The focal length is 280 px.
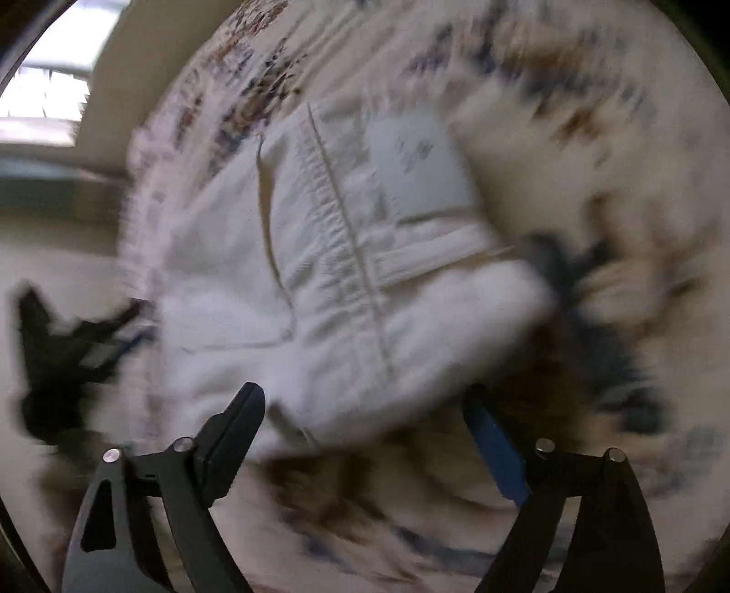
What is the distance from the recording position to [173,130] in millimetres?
345

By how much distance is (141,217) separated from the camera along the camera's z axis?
13.99 inches

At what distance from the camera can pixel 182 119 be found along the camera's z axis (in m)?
0.332
